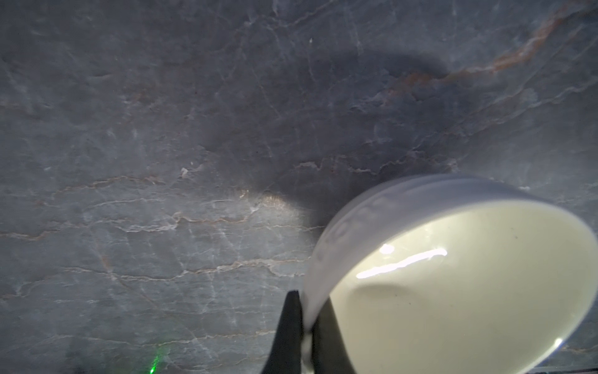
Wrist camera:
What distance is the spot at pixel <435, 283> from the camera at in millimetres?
135 mm

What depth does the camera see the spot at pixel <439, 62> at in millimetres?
105 mm

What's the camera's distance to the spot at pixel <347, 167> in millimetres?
124 mm

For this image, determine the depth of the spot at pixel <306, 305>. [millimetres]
76 mm

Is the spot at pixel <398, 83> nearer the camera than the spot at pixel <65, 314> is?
Yes

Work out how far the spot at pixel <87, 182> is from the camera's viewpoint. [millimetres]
119 mm

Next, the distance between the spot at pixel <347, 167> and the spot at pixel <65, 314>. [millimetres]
232 mm

